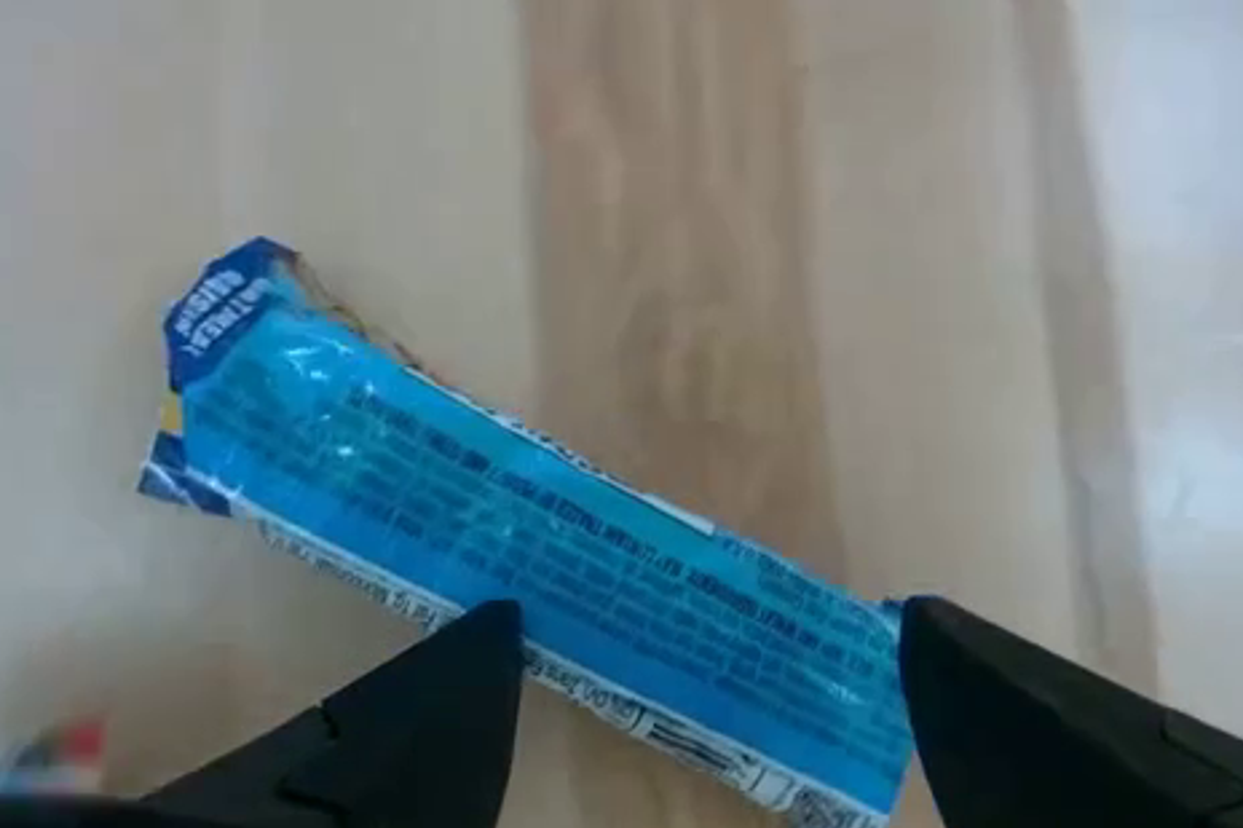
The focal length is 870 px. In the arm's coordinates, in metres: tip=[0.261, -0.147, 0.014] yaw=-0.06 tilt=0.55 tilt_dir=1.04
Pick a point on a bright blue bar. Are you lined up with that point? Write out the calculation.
Bright blue bar: pixel (539, 631)
Spot straight below the gripper: (705, 642)
Gap right in the image ≈ -0.022 m
Gap up in the image ≈ 0.002 m
Image right, in the arm's axes = (cos(yaw), sin(yaw)) = (cos(-0.06), sin(-0.06)) = (0.998, -0.060)
Image up, in the arm's axes = (-sin(yaw), cos(yaw)) = (0.060, 0.998)
Move = gap right × image right + gap up × image up = -0.022 × (0.998, -0.060) + 0.002 × (0.060, 0.998) = (-0.022, 0.003) m
New position = tip + move = (0.261, -0.147) + (-0.022, 0.003) = (0.239, -0.144) m
Length of the move = √((-0.022)² + 0.003²) = 0.022 m
Lined up (within 0.02 m)? 0.022 ≥ 0.02, so no
